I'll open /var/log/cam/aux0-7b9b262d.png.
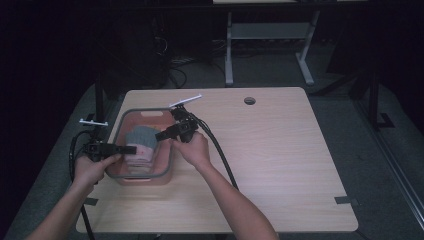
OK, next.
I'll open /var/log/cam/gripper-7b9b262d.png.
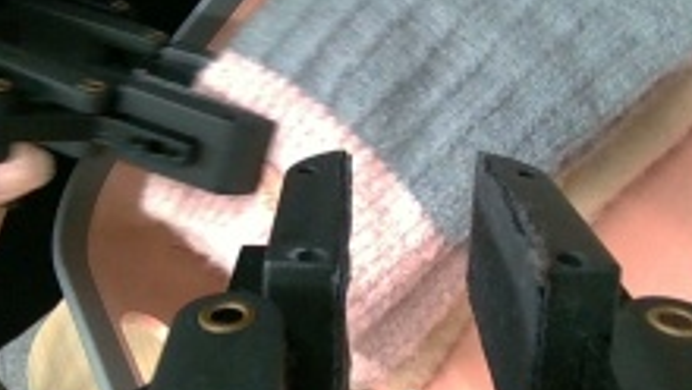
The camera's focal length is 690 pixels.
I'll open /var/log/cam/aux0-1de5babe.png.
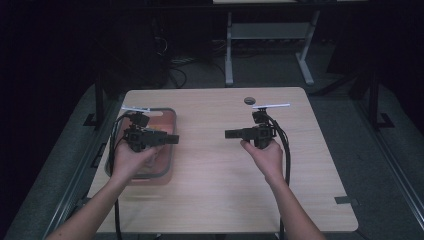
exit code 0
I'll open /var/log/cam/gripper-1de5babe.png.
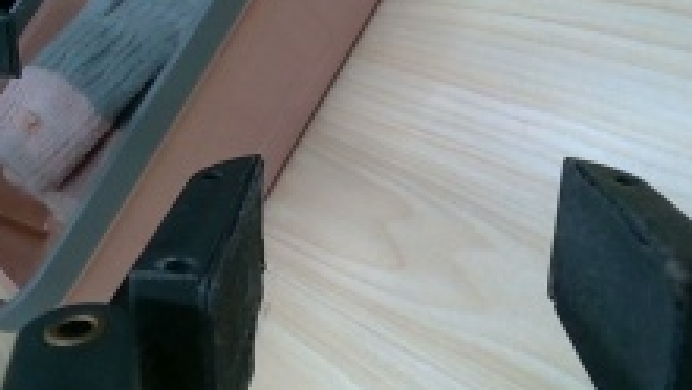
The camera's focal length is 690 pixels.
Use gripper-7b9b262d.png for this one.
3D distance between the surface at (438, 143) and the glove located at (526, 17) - 0.047 metres.
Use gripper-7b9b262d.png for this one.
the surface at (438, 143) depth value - 0.179 metres.
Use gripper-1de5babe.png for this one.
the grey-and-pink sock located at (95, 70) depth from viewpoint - 0.341 metres.
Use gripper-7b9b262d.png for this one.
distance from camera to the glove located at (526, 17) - 0.190 metres.
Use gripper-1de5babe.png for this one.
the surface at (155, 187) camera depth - 0.286 metres.
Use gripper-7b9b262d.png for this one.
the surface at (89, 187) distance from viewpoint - 0.247 metres.
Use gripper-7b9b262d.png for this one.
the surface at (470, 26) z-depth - 0.191 metres.
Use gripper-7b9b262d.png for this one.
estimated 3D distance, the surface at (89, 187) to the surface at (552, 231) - 0.208 metres.
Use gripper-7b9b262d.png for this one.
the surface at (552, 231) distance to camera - 0.074 metres.
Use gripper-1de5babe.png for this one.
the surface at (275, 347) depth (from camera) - 0.301 metres.
